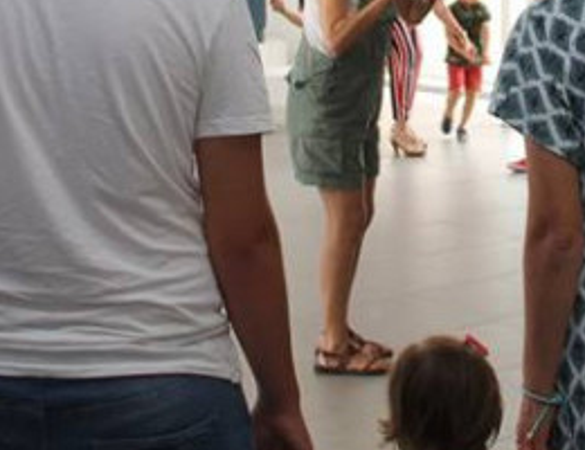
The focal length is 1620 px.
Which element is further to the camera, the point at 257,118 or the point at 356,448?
the point at 356,448

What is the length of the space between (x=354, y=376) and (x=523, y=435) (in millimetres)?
3064

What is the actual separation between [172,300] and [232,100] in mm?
216

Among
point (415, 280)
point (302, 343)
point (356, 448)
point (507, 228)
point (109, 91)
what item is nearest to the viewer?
point (109, 91)

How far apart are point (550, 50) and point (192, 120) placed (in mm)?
609

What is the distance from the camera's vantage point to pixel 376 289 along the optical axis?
666cm

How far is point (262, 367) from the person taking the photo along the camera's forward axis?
1.81 meters

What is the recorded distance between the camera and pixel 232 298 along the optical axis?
1.75 meters

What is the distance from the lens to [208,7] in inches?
65.0

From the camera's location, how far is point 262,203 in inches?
68.7

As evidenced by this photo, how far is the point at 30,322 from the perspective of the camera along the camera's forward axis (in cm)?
167

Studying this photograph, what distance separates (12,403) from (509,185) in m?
8.06

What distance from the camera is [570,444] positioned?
2.20 metres

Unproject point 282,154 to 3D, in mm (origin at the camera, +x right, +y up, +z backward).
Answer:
(-68, 478, -10945)

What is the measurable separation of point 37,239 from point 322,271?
3.58 m

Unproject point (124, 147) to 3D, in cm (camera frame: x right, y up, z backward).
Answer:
(-17, 8, -166)

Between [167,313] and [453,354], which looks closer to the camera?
[167,313]

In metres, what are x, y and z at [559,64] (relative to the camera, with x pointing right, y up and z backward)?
(0.35, 0.21, -2.09)

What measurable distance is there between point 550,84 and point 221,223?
0.58 meters

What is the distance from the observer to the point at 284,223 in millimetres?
8342

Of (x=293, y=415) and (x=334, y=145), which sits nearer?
(x=293, y=415)

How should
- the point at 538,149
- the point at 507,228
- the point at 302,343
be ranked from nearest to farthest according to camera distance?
the point at 538,149
the point at 302,343
the point at 507,228

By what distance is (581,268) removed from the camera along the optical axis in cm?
213
